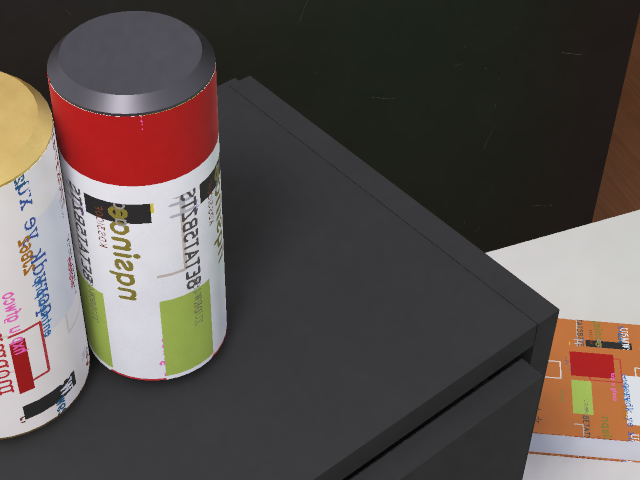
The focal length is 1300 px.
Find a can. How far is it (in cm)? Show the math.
Pixel: (143, 190)
Opposite edges: (68, 207), (220, 185)
Apparent size = √((220 - 68)² + (207 - 185)²) = 154 px
Actual size ≈ 5.1 cm
Depth = focal length × actual size / apparent size = 1300 × 5.1 / 154 = 43.1 cm
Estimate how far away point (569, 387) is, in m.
1.039
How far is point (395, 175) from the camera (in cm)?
152.4
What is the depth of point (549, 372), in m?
1.050
